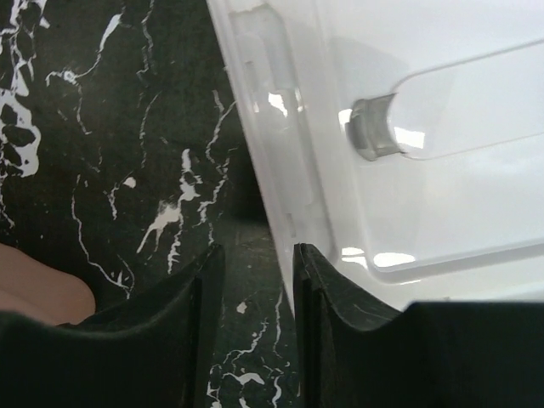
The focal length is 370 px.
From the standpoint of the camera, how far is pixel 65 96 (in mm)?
183

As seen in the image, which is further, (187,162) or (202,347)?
(187,162)

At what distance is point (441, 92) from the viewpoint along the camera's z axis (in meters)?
0.162

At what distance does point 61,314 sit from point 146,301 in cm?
12.5

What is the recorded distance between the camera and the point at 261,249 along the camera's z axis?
0.195 meters

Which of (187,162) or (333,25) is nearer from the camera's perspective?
(333,25)

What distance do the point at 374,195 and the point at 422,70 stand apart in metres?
0.059

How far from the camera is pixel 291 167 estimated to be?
17.5 centimetres

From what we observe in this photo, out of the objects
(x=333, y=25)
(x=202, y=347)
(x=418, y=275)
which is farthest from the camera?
(x=418, y=275)

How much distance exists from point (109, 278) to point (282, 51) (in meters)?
0.153

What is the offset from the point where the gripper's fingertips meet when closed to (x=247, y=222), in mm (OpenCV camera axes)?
(-7, -9, 43)

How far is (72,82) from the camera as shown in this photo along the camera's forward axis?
18.1cm

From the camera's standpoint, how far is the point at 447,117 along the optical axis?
16.4 cm

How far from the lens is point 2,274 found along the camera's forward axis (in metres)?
0.177

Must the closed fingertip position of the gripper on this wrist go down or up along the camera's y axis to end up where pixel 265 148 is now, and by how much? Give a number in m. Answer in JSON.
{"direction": "up", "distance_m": 0.045}

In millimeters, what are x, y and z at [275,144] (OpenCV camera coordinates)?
(2, -28, 174)

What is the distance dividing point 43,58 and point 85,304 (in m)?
0.126

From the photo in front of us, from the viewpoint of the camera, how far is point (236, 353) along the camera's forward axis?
215 mm

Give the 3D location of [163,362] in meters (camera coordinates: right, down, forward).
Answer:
(-0.020, 0.030, 0.069)

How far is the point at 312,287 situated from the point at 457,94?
0.120 meters

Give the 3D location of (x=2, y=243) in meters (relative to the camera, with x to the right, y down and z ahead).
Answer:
(-0.153, 0.022, 0.210)

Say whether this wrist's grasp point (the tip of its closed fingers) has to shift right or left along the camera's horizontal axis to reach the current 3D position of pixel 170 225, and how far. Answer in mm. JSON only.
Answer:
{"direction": "left", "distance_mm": 48}

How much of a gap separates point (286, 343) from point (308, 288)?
0.123 metres

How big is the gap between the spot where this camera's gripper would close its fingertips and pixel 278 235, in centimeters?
4.1

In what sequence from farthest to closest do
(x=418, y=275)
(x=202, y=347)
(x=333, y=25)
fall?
1. (x=418, y=275)
2. (x=333, y=25)
3. (x=202, y=347)

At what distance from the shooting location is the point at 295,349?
210 mm

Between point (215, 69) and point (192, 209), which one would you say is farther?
point (192, 209)
